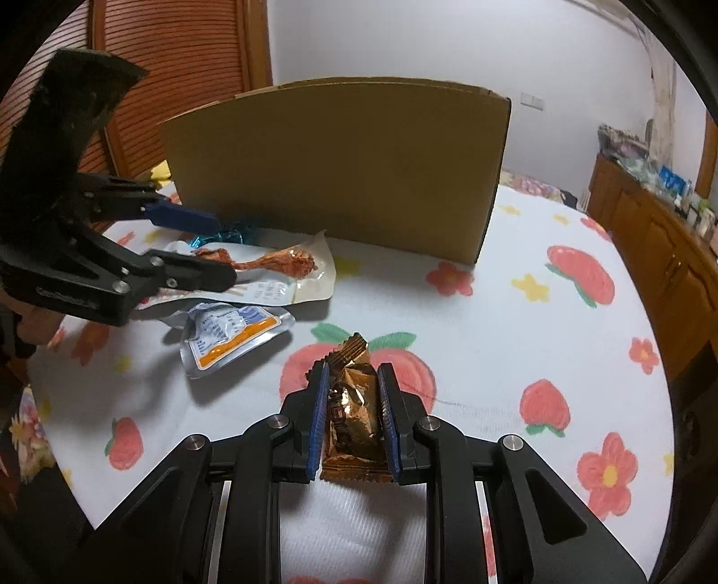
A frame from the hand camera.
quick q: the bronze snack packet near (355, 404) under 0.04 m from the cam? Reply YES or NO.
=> NO
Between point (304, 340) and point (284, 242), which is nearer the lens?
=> point (304, 340)
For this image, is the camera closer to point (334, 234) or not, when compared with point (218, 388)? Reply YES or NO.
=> NO
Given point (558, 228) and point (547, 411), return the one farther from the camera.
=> point (558, 228)
